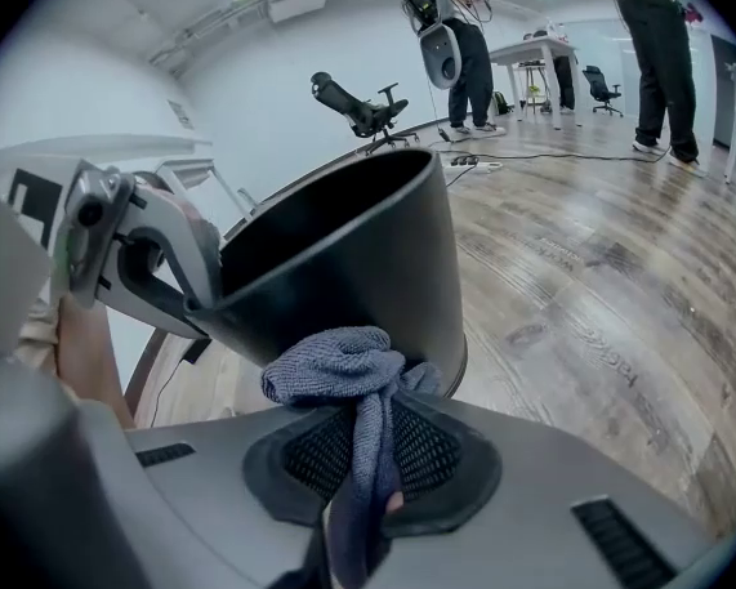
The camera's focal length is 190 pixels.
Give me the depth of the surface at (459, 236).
43.7 centimeters or so.
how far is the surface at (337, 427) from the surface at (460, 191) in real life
Straight line: 75.1 centimeters.
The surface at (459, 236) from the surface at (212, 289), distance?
Approximately 48.0 centimeters.
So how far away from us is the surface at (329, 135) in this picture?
It's roughly 261.7 centimeters from the lens.
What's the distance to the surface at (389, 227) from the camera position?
7.9 centimeters or so.
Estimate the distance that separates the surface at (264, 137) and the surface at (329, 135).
It's about 102.1 centimeters.
